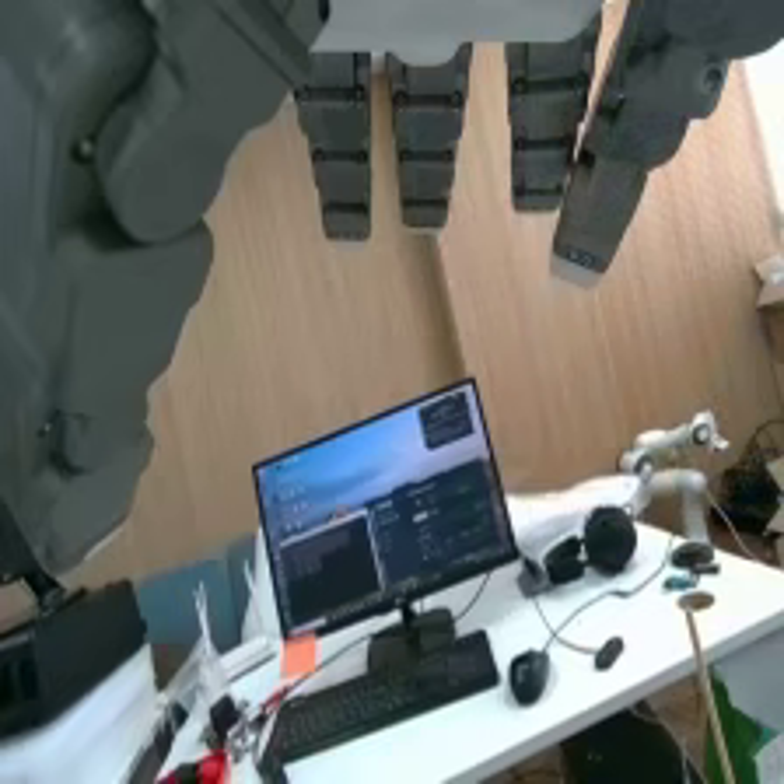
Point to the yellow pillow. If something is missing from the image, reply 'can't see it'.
can't see it

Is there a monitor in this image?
yes

